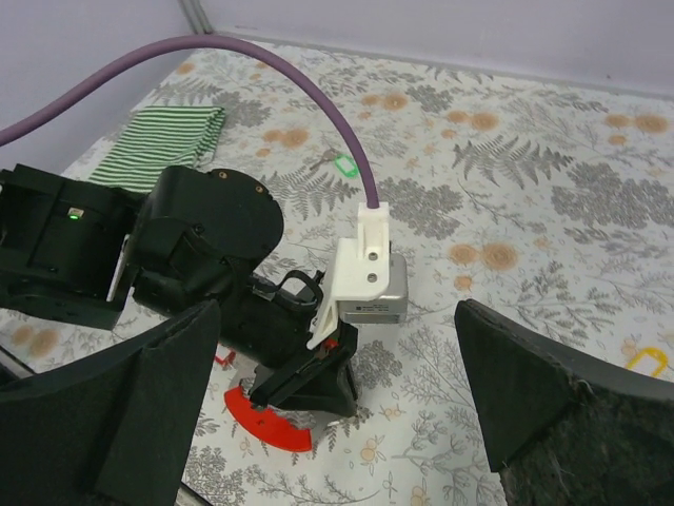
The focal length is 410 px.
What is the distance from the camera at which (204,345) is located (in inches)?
5.24

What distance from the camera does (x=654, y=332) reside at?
405mm

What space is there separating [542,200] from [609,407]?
1.656 ft

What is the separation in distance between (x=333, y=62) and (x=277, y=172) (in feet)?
0.937

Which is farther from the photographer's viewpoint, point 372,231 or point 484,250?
point 484,250

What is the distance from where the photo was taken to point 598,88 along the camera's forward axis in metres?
0.614

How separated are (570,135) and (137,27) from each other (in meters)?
0.827

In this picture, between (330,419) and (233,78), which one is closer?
(330,419)

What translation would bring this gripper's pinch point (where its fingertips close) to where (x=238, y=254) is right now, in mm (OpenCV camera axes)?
(-52, -20, 62)

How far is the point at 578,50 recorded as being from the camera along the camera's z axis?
0.609 m

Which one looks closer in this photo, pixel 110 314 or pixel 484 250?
pixel 110 314

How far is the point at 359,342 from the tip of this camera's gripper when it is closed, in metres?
0.313

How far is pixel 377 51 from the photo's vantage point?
765 millimetres

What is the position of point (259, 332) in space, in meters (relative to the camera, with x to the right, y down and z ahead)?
(-0.055, 0.051, 0.281)

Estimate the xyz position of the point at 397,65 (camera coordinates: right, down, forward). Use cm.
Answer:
(10.0, -33.9, 72.5)

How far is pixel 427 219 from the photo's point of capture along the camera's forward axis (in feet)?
1.733

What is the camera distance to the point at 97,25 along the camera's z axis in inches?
29.82

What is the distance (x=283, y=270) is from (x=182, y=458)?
1.348 feet

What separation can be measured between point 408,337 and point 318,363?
0.597 feet

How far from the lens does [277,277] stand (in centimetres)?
51.9

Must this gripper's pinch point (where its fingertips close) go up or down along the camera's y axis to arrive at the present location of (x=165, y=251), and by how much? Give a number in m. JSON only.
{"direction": "up", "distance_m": 0.022}

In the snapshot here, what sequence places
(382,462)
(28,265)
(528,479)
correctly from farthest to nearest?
(382,462) → (28,265) → (528,479)

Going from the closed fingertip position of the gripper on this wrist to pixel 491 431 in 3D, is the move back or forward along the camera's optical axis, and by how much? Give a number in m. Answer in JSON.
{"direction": "back", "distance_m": 0.032}

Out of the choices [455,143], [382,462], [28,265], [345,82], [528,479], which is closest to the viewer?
[528,479]

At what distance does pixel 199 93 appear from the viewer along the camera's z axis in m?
0.785

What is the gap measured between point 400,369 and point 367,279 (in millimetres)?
214

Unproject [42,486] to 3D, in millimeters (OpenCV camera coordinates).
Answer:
(-47, 36, 65)
